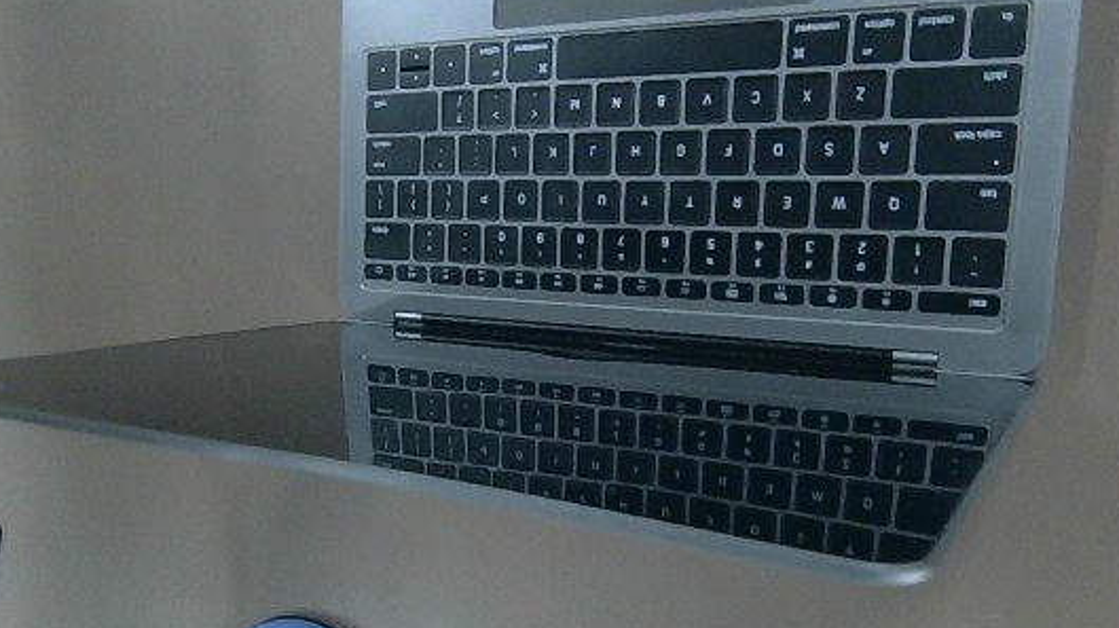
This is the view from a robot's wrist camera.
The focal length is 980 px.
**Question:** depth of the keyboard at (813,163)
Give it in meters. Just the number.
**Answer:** 0.347

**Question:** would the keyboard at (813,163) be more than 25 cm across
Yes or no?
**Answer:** no

